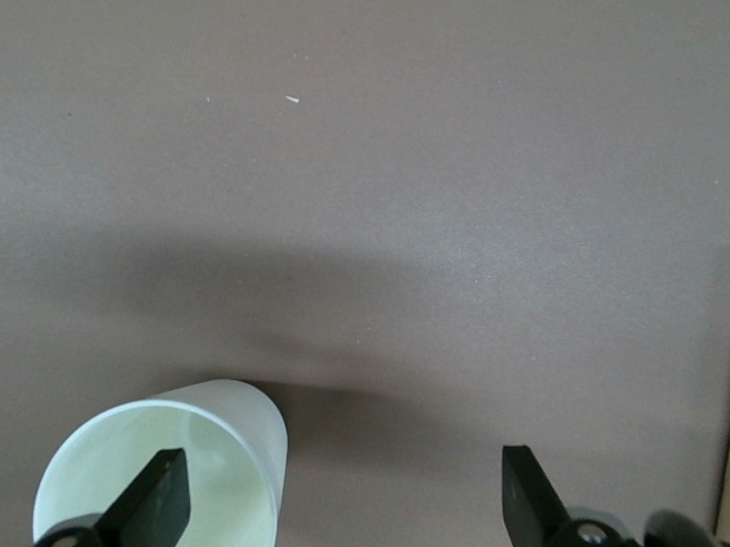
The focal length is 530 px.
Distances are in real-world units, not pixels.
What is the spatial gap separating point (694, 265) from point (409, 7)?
0.585ft

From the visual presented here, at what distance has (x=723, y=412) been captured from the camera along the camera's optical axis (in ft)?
0.794

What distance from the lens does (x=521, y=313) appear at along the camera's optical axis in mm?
243

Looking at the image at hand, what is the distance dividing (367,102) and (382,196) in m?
0.044

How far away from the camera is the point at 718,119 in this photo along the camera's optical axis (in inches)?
9.46

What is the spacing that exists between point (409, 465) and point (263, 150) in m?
0.159

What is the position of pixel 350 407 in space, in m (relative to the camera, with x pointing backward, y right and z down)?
(-0.245, -0.006, 0.061)

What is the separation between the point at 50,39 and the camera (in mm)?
246

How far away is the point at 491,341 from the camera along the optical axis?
0.244 meters

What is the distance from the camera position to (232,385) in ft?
0.755

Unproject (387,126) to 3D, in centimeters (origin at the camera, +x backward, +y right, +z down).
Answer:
(-24.4, 1.1, -6.8)

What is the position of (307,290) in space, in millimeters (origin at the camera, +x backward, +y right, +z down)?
(-245, -26, 7)

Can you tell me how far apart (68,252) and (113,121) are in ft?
0.209

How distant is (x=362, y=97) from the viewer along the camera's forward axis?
24.4 cm

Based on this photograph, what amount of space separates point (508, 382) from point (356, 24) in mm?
180

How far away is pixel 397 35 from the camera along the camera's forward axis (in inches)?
9.57

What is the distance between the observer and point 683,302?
242 millimetres

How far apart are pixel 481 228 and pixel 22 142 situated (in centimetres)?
21.5
